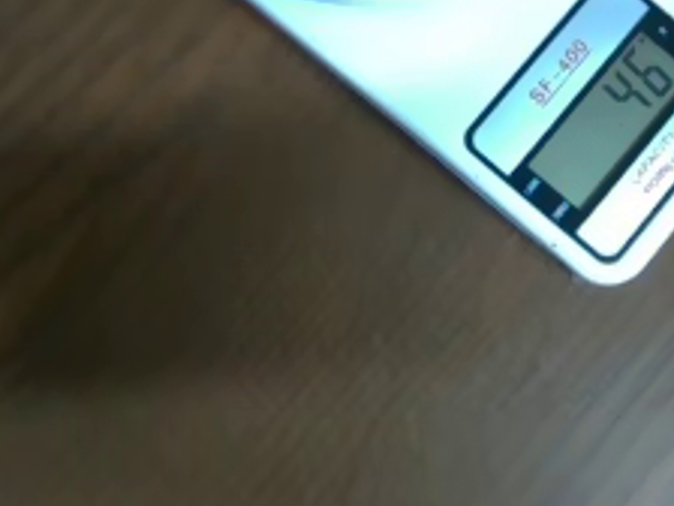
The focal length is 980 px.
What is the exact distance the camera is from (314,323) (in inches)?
11.42

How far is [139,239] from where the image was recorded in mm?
301

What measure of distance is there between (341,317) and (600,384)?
7.7 cm

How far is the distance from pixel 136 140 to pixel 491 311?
120 mm

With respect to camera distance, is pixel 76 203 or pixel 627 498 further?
pixel 76 203

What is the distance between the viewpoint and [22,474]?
0.973 feet

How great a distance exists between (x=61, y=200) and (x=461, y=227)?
0.401 feet

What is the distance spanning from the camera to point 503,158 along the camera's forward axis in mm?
269

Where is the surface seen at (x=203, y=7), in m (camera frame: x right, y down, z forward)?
(-0.041, -0.078, 0.309)

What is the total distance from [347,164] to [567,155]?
0.067m

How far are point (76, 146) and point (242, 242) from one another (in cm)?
6.1

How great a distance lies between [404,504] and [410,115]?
10.9 cm

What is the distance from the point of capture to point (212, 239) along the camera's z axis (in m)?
0.298

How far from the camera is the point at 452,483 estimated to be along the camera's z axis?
27.8 cm

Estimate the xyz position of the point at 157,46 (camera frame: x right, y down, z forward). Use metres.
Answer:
(-0.055, -0.065, 0.309)

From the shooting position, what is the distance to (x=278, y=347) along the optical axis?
0.291 m

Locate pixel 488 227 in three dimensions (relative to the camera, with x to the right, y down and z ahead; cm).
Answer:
(4.5, -0.8, 28.6)

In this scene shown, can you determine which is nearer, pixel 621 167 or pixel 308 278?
pixel 621 167

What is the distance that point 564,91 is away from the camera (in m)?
0.269

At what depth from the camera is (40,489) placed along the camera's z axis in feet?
0.968
